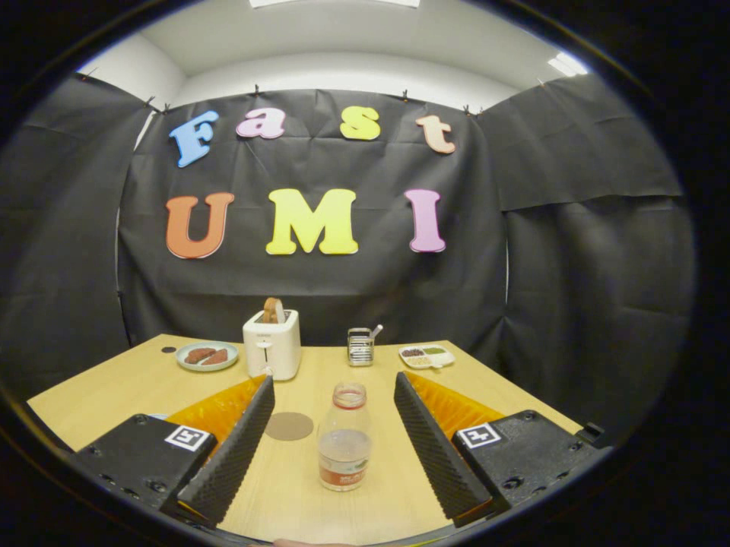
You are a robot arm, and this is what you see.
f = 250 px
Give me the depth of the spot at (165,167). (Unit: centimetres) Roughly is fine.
80
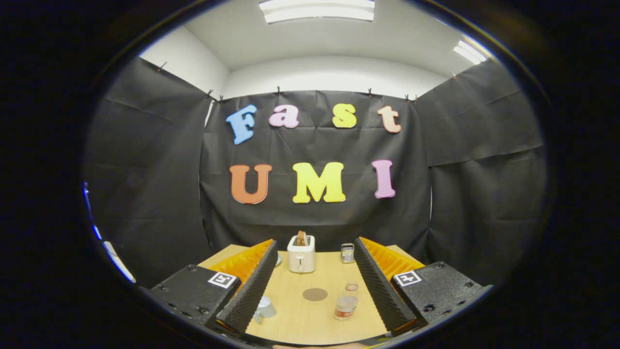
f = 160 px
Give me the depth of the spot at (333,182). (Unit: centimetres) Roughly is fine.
106
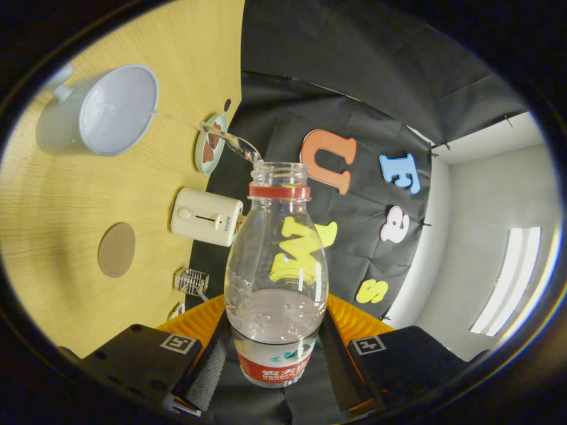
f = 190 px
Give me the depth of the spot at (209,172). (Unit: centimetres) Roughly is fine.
60
